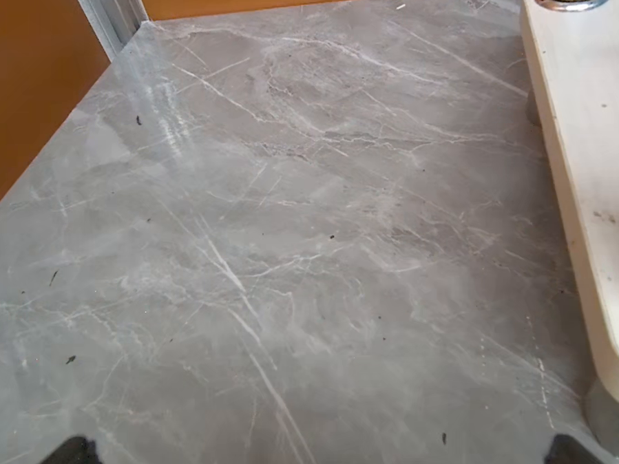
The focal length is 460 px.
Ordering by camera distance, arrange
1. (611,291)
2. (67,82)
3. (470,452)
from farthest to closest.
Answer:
(67,82)
(470,452)
(611,291)

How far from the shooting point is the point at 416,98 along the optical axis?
289 mm

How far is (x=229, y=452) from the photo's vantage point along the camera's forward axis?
0.586 feet

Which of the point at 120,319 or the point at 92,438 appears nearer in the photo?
the point at 92,438

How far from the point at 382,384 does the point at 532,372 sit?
0.055 meters

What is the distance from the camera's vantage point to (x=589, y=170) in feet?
0.461

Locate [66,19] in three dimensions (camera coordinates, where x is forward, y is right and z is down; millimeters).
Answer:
(416, -222, -182)

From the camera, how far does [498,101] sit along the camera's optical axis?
0.270 meters

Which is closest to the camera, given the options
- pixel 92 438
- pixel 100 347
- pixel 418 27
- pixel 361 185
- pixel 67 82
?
pixel 92 438

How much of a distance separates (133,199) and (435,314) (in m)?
0.188

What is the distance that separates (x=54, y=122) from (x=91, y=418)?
280 millimetres

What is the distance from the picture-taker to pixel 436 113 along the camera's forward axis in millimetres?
274

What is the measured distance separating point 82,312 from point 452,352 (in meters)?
0.175

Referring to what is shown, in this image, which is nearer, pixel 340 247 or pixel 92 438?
pixel 92 438

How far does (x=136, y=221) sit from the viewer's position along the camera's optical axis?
26.8cm

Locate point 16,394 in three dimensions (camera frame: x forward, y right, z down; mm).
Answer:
(213, -129, 66)

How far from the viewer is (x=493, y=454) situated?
159 mm

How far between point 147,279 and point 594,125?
20.6 centimetres

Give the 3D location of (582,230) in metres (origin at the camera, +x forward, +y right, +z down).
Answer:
(0.127, 0.076, -0.001)

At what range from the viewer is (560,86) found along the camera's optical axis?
0.553 ft

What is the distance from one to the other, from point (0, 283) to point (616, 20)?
0.327m

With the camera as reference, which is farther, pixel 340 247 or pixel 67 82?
pixel 67 82

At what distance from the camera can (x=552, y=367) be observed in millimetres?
172
